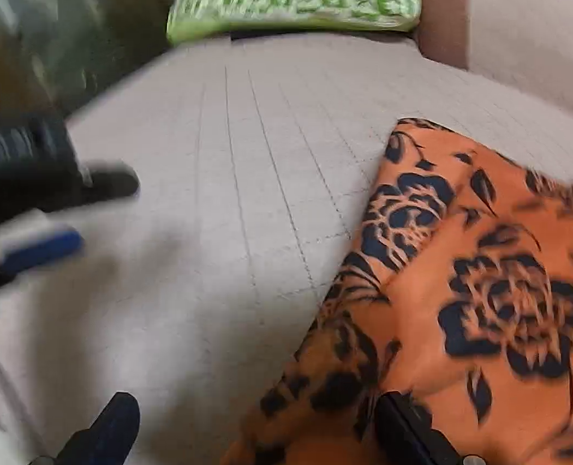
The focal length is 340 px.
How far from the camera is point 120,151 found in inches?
15.35

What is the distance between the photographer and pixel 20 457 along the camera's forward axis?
5.13 inches

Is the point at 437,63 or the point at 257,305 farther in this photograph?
the point at 437,63

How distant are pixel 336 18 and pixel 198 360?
1.740 feet

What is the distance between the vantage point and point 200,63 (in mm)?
590

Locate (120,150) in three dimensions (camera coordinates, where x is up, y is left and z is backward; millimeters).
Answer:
(114, 206, -390)

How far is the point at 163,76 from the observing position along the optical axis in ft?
1.93

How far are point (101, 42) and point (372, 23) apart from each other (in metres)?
0.83

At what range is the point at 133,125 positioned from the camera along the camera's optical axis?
0.44 metres

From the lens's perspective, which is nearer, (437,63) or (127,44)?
(437,63)

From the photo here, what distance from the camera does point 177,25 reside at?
572 mm

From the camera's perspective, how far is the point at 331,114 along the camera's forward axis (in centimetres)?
35.8

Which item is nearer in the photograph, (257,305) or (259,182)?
(257,305)

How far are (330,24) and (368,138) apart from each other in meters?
0.31

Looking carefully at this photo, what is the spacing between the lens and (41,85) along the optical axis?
73.6cm

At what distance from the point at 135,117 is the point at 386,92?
35.5 centimetres

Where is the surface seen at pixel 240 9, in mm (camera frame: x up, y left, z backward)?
(414, 68, -515)

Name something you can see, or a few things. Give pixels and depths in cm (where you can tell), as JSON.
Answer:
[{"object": "small garment", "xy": [520, 310]}, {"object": "bed", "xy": [247, 146], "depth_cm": 33.2}]
